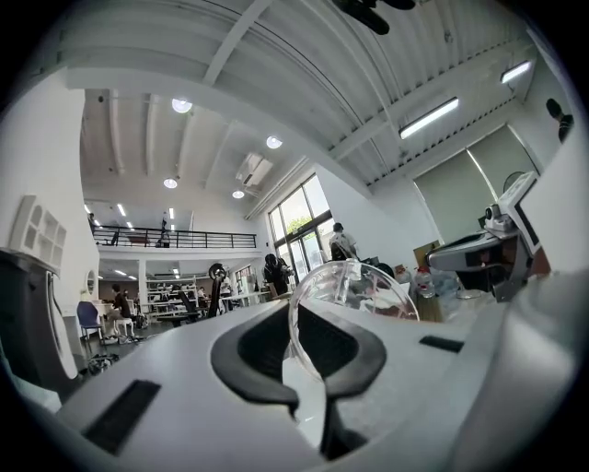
depth at point (356, 172) = 280 cm
sensor-to-point (306, 238) distance = 564 cm
range delta point (306, 161) minus point (184, 298) = 315 cm
